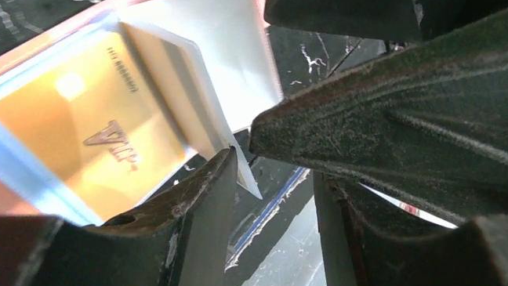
Q1. Does the gold card lie on the left-hand or right-hand side of the gripper?
A1. Left.

Q2. how far in front of the tool tip is the gold card, along the approach
A2. 0.8 centimeters.

